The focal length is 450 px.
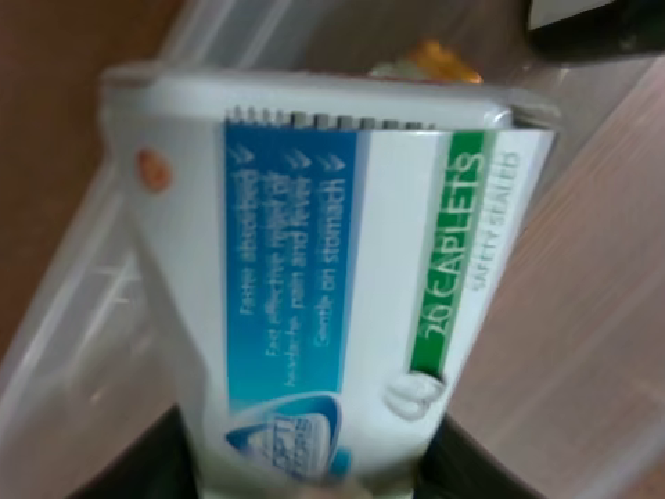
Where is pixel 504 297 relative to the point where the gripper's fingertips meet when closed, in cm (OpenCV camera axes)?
(8.2, -1.3, 10.6)

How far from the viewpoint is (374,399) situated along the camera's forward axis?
0.061 m

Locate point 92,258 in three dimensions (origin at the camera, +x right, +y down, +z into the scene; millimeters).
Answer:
(-109, 4, 198)

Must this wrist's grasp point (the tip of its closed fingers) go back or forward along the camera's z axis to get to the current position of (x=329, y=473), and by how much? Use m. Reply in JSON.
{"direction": "back", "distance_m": 0.029}

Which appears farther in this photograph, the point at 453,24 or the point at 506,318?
the point at 506,318

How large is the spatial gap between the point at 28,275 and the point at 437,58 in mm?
202

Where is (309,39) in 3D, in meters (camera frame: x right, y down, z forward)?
(-0.009, -0.081, 0.173)

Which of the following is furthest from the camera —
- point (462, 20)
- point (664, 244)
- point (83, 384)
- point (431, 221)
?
point (83, 384)

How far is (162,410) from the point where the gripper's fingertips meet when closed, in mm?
153

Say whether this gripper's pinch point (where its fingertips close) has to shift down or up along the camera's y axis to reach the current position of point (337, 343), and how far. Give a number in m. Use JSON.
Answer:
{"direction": "up", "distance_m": 0.022}

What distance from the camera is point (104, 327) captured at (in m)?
0.207

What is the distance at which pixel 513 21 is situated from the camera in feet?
0.563

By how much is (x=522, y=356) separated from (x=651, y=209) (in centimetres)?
8.1

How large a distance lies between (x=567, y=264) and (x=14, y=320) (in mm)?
255

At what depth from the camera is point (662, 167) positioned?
0.186m

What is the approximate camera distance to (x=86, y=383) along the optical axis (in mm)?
215

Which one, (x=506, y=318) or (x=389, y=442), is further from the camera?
(x=506, y=318)

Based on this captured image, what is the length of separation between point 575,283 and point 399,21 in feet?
0.431

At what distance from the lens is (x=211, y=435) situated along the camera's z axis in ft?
0.213

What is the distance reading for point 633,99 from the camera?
17.9 centimetres

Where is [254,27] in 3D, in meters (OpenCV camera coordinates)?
(-0.030, -0.086, 0.172)

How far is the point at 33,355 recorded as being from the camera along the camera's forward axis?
21.1 centimetres

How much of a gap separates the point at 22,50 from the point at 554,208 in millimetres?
228

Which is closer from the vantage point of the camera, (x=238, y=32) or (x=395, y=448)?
(x=395, y=448)

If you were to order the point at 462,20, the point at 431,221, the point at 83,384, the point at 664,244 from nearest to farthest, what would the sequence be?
1. the point at 431,221
2. the point at 462,20
3. the point at 664,244
4. the point at 83,384

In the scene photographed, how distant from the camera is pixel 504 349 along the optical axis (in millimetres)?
208
